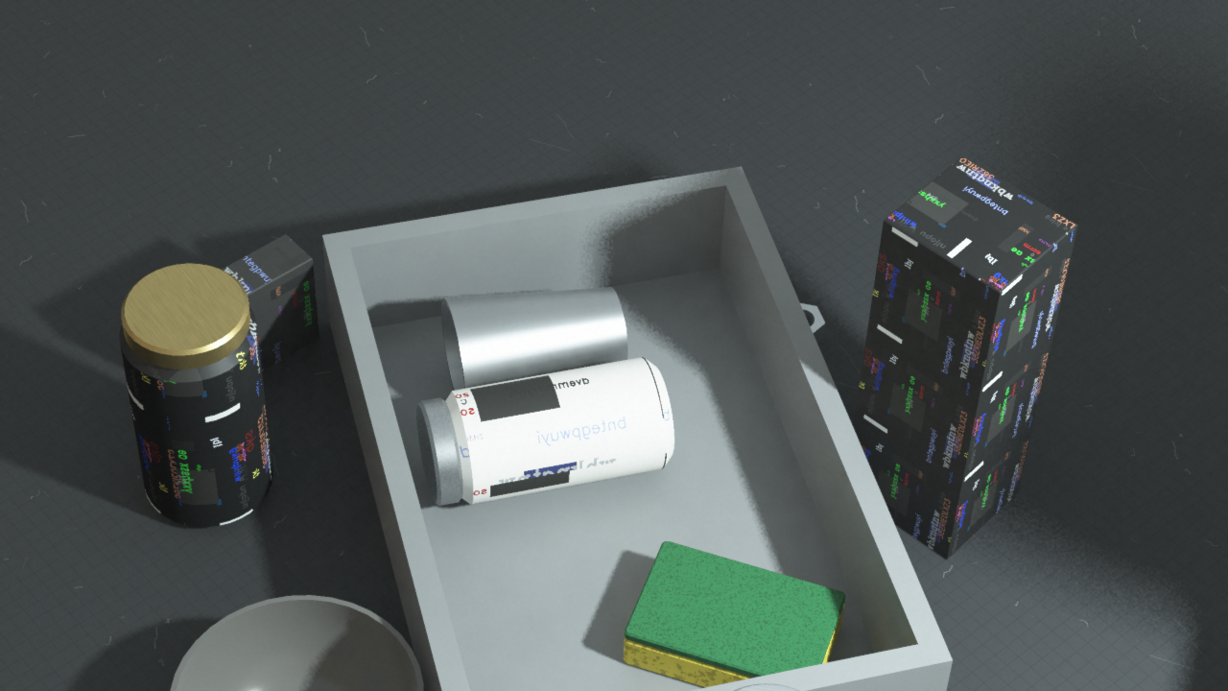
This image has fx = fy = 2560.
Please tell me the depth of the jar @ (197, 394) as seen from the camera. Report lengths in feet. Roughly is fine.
5
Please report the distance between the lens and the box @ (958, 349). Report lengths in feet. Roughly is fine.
4
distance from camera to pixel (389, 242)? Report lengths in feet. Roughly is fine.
5
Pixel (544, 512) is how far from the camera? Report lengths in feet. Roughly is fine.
5
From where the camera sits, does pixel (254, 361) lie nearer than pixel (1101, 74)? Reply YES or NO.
YES.
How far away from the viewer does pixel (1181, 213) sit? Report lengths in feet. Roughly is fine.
5
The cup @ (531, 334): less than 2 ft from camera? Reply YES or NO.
NO.
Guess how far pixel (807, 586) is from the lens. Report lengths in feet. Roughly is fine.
5
